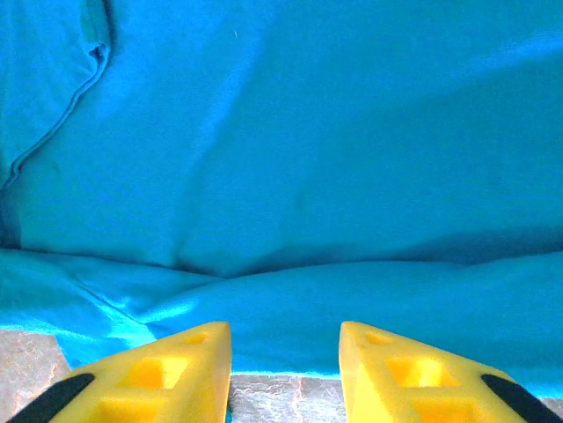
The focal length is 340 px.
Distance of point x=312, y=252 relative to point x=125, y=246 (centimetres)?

12.0

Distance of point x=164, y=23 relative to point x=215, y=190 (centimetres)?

8.0

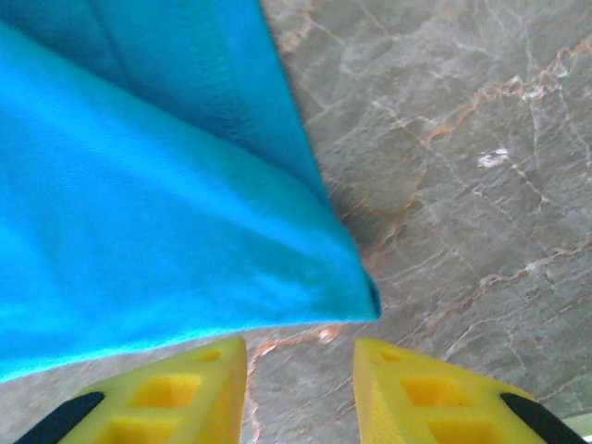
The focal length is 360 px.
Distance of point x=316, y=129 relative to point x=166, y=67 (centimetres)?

4.4

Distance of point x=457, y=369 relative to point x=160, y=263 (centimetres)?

9.3

